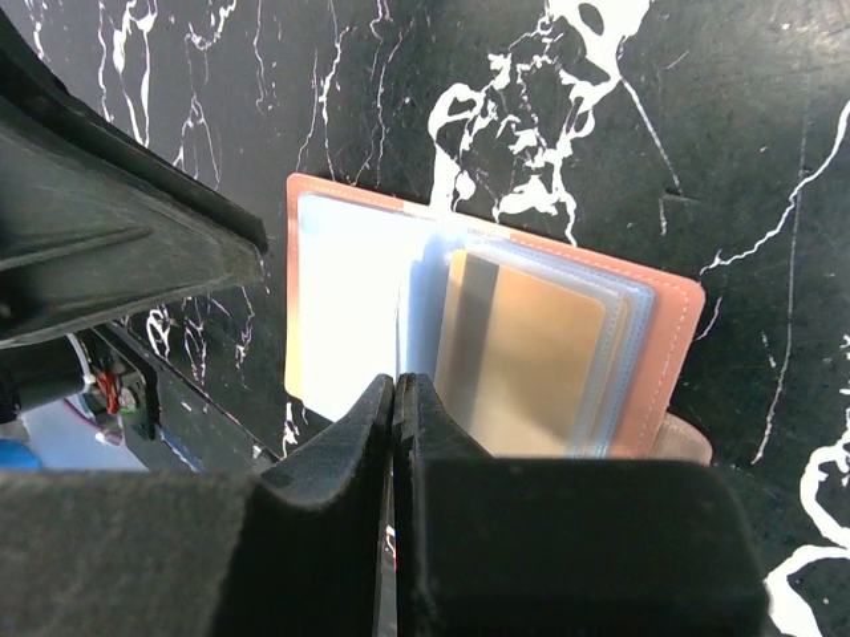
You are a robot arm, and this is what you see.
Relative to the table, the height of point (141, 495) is 5.5 inches.
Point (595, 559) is 4.9 inches above the table.
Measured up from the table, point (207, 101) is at 0.0 inches.
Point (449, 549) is 5.0 inches above the table.
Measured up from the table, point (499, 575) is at 5.0 inches.
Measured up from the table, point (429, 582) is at 5.1 inches.
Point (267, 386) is 0.0 inches above the table.
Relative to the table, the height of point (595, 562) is 4.9 inches.
